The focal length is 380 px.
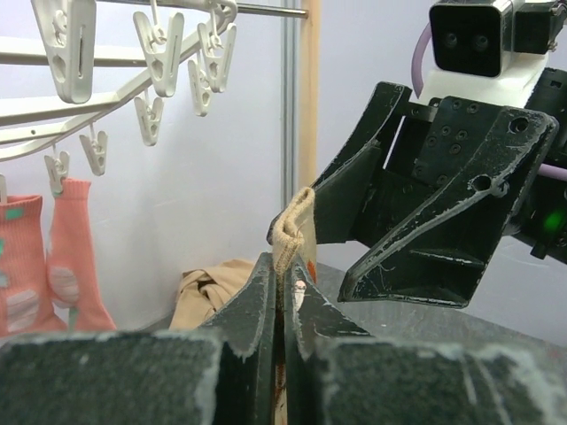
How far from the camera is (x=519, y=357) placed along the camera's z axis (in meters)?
0.032

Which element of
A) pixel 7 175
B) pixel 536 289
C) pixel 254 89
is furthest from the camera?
pixel 254 89

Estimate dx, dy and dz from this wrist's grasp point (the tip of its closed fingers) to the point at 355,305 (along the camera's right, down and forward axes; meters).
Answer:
(0.162, 0.187, 0.703)

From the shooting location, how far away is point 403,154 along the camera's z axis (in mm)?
237

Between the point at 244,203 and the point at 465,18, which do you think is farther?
the point at 244,203

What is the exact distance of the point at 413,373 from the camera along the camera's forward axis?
31 millimetres

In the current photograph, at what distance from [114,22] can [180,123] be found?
0.691ft

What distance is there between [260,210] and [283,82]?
1.108ft

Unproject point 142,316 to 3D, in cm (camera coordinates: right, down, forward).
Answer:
(-29.7, 21.9, 80.3)

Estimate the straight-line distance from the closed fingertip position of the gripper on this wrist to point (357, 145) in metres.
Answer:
0.102

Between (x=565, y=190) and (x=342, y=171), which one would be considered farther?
(x=565, y=190)

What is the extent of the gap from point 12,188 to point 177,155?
326 millimetres

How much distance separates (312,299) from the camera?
0.096 meters

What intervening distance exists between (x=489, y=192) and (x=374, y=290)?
7.0cm

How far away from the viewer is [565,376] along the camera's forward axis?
64.7cm

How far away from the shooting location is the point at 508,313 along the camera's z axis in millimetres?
790

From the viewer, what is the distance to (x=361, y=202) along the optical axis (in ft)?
0.768

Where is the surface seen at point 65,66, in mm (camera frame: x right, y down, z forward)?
(-111, -74, 194)

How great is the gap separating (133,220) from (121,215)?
26 mm

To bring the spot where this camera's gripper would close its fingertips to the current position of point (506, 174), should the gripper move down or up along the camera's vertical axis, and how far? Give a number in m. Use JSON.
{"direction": "up", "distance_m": 0.036}

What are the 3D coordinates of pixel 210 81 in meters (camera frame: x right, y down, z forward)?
(-0.061, -0.110, 0.319)

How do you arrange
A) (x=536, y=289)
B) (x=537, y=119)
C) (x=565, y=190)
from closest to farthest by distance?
(x=537, y=119) → (x=565, y=190) → (x=536, y=289)

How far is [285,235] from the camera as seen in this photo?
132 mm

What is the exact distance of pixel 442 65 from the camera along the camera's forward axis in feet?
0.747

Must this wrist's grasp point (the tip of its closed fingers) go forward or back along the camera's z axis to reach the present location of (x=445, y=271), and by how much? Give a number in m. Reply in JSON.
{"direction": "forward", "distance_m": 0.045}

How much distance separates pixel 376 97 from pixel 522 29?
0.260 feet

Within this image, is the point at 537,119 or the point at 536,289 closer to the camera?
the point at 537,119
